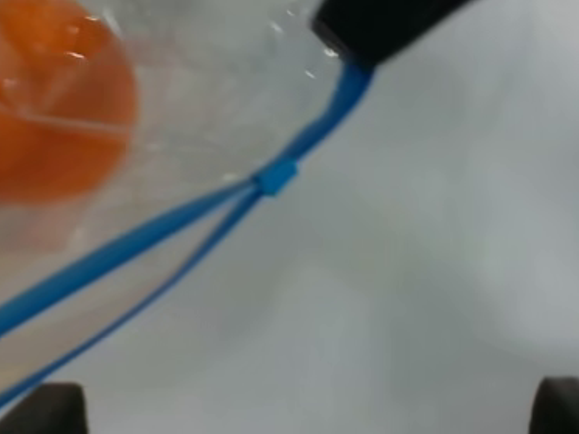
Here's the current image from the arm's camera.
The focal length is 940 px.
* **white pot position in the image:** white pot not found
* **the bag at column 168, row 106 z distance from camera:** 368 mm
